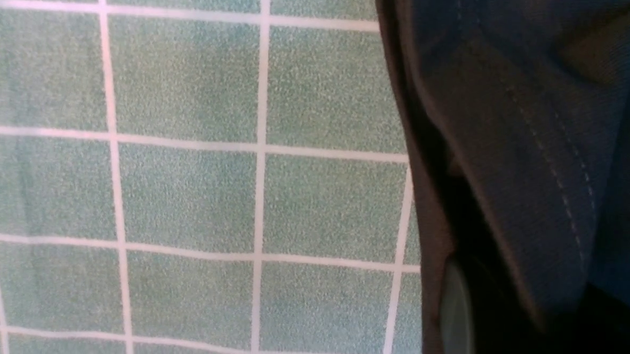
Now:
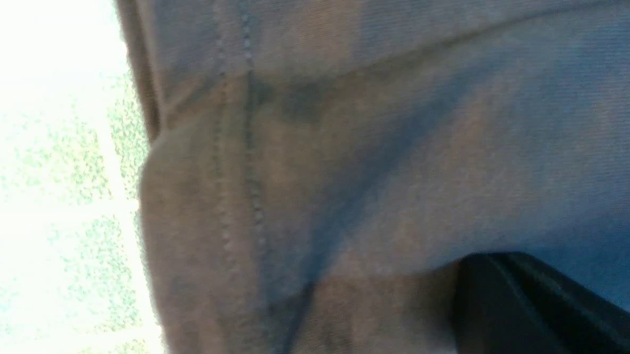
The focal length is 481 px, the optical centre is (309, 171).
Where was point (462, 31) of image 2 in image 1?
out of view
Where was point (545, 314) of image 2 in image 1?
on the gripper
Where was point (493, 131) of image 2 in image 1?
out of view
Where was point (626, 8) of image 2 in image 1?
out of view
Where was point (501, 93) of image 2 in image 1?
out of view
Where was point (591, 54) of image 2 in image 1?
out of view
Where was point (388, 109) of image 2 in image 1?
out of view
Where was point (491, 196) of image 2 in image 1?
out of view
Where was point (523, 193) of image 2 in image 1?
out of view
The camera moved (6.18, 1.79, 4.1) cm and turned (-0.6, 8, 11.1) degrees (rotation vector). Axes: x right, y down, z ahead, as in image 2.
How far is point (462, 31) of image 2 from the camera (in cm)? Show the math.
Same point in image 1: out of view, so can't triangulate
Depth by eye ≈ 10.7 cm
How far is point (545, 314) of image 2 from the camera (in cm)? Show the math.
Same point in image 1: it moves with the camera, so can't triangulate
Depth by eye ≈ 9.2 cm
